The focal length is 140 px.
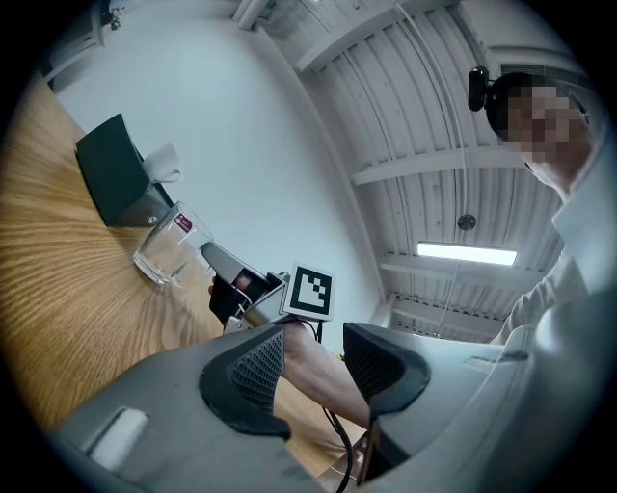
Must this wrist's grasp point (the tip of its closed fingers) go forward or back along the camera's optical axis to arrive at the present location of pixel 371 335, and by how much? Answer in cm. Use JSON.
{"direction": "back", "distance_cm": 2.7}

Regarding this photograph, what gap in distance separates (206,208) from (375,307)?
339.4 cm

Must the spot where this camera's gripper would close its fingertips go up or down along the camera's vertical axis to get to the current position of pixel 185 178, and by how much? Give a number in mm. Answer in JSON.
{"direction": "up", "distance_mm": 595}

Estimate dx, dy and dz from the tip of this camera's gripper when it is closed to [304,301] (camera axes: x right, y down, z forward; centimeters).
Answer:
(-1.6, 1.0, 5.3)

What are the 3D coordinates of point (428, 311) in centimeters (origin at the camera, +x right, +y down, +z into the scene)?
(264.7, 145.5, 261.2)

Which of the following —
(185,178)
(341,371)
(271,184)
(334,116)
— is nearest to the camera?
(341,371)

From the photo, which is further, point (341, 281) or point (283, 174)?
point (341, 281)

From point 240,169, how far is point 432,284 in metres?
3.532

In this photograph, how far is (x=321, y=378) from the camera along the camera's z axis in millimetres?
137

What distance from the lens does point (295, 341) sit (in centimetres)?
15.5

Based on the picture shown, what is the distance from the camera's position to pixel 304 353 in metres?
0.151

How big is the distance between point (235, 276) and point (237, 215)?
119.8 centimetres

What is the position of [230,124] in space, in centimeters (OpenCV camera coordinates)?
(-73.7, -112.8, 99.9)

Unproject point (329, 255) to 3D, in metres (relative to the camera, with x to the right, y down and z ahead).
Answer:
(0.235, 0.110, 1.895)

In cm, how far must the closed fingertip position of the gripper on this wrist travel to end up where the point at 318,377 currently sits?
10.5

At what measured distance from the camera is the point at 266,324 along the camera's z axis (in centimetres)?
14.2

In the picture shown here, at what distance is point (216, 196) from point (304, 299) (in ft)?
4.173

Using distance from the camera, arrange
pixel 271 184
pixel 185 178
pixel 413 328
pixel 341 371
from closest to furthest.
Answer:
pixel 341 371 → pixel 185 178 → pixel 271 184 → pixel 413 328

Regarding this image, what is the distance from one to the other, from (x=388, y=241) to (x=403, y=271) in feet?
2.016

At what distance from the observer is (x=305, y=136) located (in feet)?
4.884

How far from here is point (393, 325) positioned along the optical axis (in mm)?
3567

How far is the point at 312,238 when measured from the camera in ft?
5.594

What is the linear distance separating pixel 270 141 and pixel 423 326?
4.999 meters

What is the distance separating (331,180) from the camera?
70.63 inches

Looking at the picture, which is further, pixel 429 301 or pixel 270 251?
pixel 429 301

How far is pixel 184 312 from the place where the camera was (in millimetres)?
150

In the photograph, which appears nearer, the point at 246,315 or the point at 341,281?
the point at 246,315
